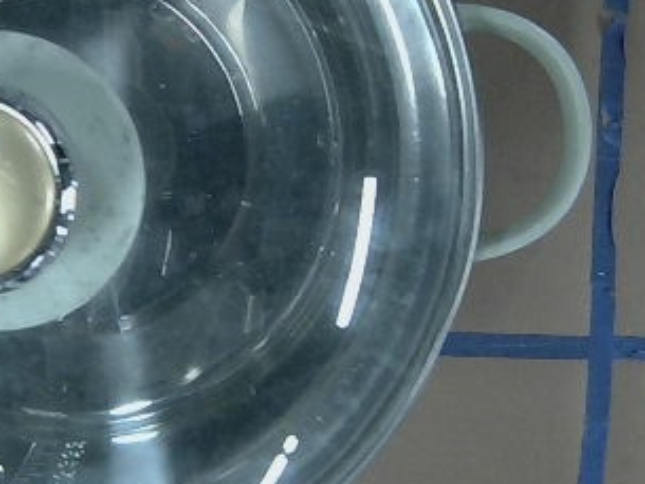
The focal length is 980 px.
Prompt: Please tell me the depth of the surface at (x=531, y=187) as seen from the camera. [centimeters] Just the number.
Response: 41

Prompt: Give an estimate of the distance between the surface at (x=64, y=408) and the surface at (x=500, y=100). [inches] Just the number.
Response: 8

